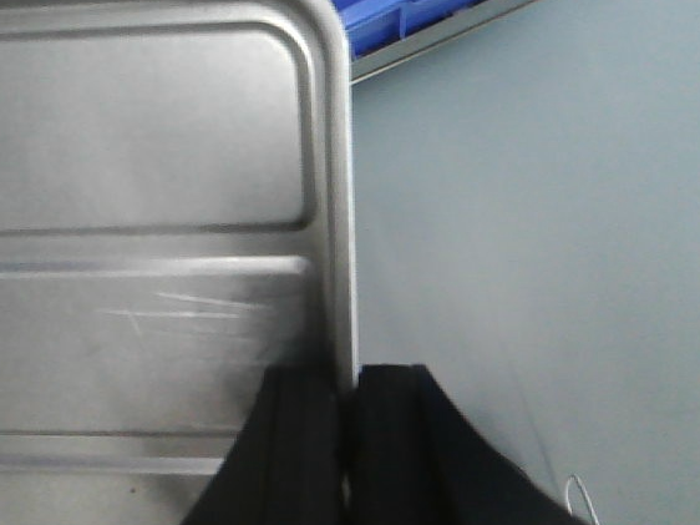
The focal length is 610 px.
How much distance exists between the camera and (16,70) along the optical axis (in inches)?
4.08

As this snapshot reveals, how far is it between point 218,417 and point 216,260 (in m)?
0.035

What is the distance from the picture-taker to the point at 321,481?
0.079 m

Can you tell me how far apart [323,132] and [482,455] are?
57mm

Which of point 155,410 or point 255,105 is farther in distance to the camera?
point 155,410

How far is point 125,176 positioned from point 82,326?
1.32 inches

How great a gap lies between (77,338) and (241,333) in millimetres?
33

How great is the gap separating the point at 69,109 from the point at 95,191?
15 millimetres

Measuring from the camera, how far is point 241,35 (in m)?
0.101

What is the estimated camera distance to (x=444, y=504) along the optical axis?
2.91 inches

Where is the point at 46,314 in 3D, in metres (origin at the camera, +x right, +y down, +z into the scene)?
(-0.060, 0.010, 0.123)

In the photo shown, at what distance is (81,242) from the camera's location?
11.7 centimetres

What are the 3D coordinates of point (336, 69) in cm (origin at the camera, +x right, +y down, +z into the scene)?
(-0.2, -3.2, 10.0)

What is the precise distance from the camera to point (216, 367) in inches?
4.92

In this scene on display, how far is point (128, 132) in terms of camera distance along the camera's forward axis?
4.24 inches

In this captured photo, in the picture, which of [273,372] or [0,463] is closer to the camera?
[273,372]

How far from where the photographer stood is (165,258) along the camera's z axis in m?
0.117

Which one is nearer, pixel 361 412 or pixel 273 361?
pixel 361 412

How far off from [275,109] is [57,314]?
2.39 inches

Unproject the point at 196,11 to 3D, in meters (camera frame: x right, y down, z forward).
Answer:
(-0.025, -0.041, 0.100)

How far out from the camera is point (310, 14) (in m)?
0.096
